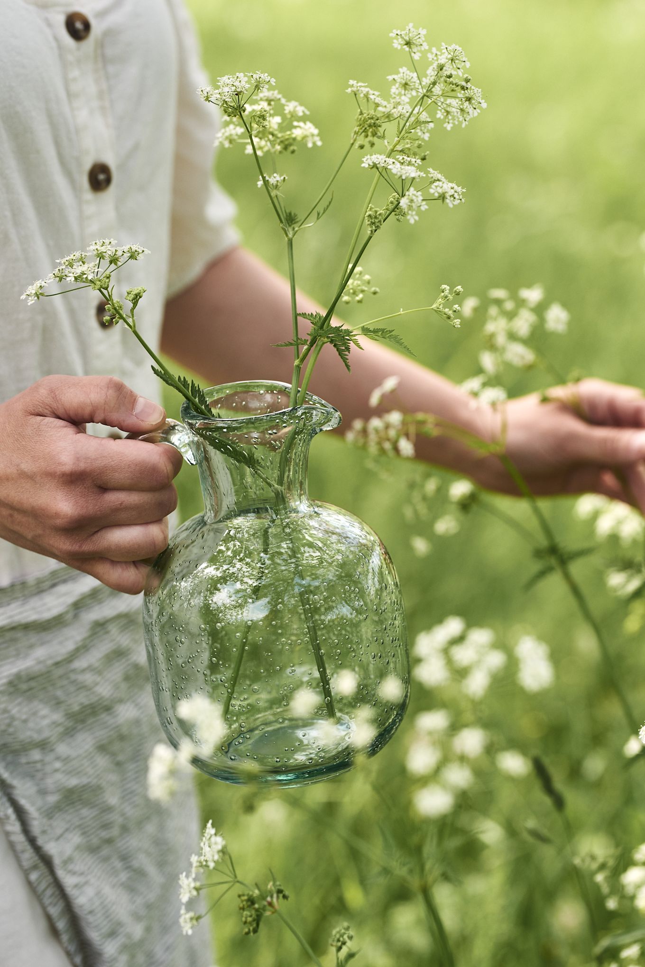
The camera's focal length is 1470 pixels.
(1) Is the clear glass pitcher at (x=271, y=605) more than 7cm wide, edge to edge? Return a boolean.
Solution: true
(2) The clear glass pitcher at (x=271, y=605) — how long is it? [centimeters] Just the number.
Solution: 17.3
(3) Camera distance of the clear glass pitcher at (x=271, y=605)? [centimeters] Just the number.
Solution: 61.9
